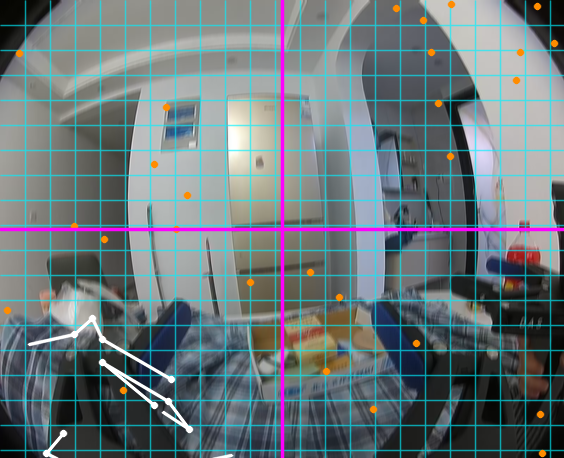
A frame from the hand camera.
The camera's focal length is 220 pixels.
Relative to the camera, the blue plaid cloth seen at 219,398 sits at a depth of 23 cm.
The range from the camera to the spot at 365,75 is 150 cm.
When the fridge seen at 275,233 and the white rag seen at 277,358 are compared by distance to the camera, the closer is the white rag.
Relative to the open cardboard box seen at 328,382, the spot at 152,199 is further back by 129 cm.
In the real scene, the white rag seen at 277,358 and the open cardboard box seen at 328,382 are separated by 8 cm, point to point.
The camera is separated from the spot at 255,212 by 117 cm.
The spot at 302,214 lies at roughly 122 cm from the camera.
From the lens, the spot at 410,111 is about 190 cm away.
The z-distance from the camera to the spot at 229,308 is 166 cm.
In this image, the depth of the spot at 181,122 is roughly 152 cm.
